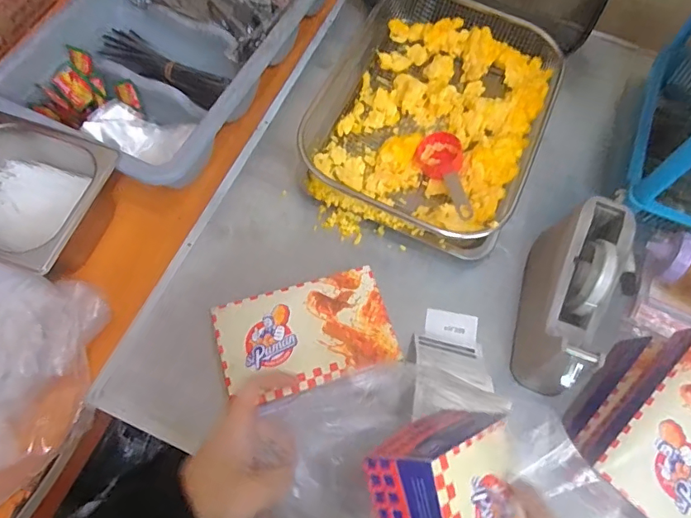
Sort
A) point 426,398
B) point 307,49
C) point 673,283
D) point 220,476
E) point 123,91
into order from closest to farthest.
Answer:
point 220,476 < point 426,398 < point 673,283 < point 123,91 < point 307,49

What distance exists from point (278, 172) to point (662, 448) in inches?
19.73

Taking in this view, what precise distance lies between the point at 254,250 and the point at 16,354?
27.3 cm

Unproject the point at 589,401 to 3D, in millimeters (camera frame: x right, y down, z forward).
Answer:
(254, 147, 526)

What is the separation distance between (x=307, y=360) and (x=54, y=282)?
30.0 cm

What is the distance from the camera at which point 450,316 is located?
0.59m

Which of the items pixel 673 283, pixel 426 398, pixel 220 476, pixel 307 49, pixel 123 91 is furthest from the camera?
pixel 307 49

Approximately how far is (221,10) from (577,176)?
0.55 m

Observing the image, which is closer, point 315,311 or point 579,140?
point 315,311

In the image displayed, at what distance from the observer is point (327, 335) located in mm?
511

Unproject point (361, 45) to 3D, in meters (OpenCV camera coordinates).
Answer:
(0.023, -0.312, 0.722)

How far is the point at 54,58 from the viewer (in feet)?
2.12

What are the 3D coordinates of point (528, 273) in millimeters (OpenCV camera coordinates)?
(219, 17, 602)

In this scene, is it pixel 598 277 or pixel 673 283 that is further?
pixel 673 283

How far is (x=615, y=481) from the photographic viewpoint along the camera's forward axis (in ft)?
1.39

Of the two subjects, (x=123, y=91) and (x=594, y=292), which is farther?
(x=123, y=91)

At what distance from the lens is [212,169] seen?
67.1 centimetres

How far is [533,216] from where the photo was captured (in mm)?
656

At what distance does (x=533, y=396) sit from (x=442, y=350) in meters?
0.11

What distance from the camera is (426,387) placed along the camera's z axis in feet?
1.64

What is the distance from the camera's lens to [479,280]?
607mm

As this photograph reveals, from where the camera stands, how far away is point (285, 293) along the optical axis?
0.53 m

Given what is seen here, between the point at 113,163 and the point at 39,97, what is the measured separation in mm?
192
